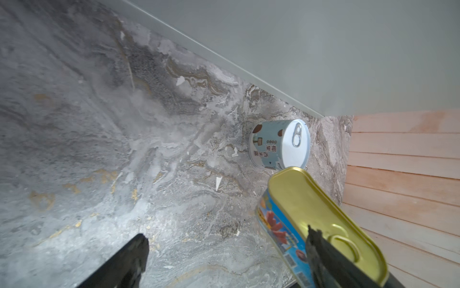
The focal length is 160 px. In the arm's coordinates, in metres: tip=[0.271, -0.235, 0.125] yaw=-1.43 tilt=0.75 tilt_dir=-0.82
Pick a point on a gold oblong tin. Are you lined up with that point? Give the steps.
Gold oblong tin: at (307, 206)
Spot straight below the gripper: (163, 190)
Gap right in the picture ≈ 0.093 m
Gap up in the picture ≈ -0.002 m
Picture right, in the arm's axes = (cos(yaw), sin(yaw)) = (cos(-1.43), sin(-1.43)) = (0.140, -0.990)
Picture up, in the arm's axes = (-sin(yaw), cos(yaw)) = (0.990, 0.140)
Move = gap right * picture right + gap up * picture up = 0.093 * (0.140, -0.990) + (-0.002) * (0.990, 0.140) = (0.011, -0.092) m
New position = tip + move = (0.271, -0.235) + (0.011, -0.092) = (0.282, -0.327) m
Length of the move = sqrt(0.011^2 + (-0.092)^2) = 0.093 m
Lined up (within 0.02 m)? 0.093 >= 0.02, so no
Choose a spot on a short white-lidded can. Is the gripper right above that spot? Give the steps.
Short white-lidded can: at (280, 138)
Spot straight below the gripper: (163, 190)
Gap right in the picture ≈ 0.133 m
Gap up in the picture ≈ 0.055 m
Picture right, in the arm's axes = (cos(yaw), sin(yaw)) = (cos(-1.43), sin(-1.43)) = (0.140, -0.990)
Picture up, in the arm's axes = (-sin(yaw), cos(yaw)) = (0.990, 0.140)
Move = gap right * picture right + gap up * picture up = 0.133 * (0.140, -0.990) + 0.055 * (0.990, 0.140) = (0.073, -0.124) m
New position = tip + move = (0.271, -0.235) + (0.073, -0.124) = (0.344, -0.359) m
Length of the move = sqrt(0.073^2 + (-0.124)^2) = 0.144 m
Lined up (within 0.02 m)? 0.144 >= 0.02, so no
